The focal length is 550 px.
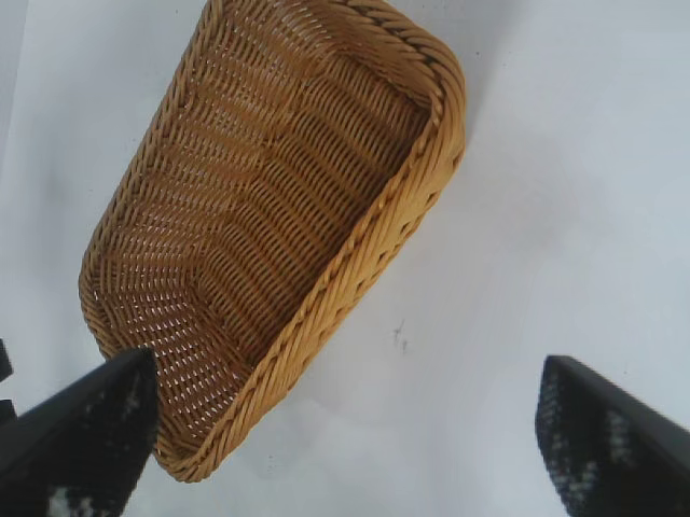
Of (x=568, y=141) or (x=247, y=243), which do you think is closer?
(x=568, y=141)

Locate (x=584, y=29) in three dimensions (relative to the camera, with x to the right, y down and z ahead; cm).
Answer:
(12.3, -11.5, 28.4)

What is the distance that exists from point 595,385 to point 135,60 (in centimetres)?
51.8

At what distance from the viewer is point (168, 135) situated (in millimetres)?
356

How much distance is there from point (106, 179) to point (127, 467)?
48.6cm

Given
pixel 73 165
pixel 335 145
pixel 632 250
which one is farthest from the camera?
pixel 73 165

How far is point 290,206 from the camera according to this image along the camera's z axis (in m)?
0.38

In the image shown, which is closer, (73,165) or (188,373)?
(188,373)

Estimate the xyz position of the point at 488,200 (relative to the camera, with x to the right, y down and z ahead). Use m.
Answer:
(0.080, -0.029, 0.308)

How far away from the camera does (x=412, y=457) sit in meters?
0.33

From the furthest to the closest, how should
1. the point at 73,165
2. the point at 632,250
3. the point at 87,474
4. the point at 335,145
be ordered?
1. the point at 73,165
2. the point at 335,145
3. the point at 632,250
4. the point at 87,474

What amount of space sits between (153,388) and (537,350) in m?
0.23

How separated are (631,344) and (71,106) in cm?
56.3

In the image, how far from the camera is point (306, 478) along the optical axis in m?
0.38

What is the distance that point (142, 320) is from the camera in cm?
38.6

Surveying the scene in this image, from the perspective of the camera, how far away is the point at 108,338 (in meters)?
0.36

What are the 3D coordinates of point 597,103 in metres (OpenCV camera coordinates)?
(0.127, -0.076, 0.279)

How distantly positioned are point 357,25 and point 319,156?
103 millimetres

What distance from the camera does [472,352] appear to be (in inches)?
12.18

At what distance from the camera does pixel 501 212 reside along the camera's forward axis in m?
0.30

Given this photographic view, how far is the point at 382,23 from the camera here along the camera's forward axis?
0.27 m

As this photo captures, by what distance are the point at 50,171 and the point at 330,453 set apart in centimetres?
45.0

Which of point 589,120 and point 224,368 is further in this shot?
point 224,368
